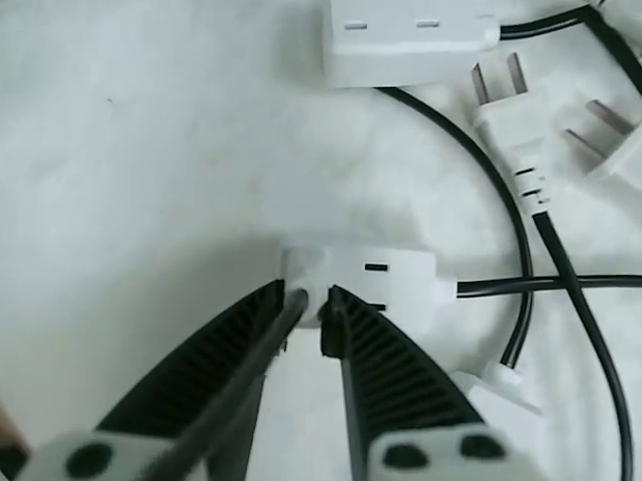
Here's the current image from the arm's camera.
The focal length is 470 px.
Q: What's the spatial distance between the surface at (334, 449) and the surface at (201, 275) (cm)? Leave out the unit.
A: 7.4
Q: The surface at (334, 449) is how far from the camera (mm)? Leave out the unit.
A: 159
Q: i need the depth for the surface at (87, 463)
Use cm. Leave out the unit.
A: 7.1
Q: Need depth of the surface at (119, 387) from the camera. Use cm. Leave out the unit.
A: 16.3
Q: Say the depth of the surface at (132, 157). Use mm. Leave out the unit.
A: 168
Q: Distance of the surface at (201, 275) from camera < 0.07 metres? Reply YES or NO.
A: NO
